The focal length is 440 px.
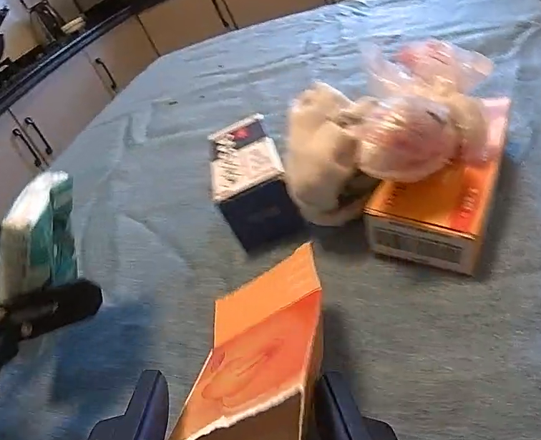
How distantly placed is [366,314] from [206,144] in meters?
0.217

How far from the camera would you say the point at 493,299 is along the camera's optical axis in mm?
152

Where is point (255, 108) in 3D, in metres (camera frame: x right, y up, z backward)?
(-0.011, 0.094, -0.362)

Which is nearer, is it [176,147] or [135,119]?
[176,147]

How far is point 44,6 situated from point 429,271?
1.994 metres

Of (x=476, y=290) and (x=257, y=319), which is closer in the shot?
(x=257, y=319)

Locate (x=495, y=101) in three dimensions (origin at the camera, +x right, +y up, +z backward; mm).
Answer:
(116, 64, -200)

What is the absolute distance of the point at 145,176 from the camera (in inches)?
13.27

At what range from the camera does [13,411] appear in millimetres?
188

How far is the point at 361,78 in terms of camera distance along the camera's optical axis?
1.120ft

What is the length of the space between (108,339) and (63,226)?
0.212ft

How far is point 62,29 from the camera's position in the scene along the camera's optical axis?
1.617m

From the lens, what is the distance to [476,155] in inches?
6.83

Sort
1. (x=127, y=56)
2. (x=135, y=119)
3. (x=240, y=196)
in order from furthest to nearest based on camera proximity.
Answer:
(x=127, y=56) > (x=135, y=119) > (x=240, y=196)

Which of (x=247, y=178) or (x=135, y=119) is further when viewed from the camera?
(x=135, y=119)

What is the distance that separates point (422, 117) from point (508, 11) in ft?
1.166

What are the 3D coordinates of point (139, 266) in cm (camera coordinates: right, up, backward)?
(-7.7, -2.7, -24.8)

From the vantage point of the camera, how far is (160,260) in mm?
244

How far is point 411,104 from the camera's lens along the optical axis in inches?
5.91

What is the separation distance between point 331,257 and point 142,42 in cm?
164.4

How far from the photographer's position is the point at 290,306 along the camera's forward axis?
0.438 feet

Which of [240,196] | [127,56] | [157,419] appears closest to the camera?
[157,419]

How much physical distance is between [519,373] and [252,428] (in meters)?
0.093
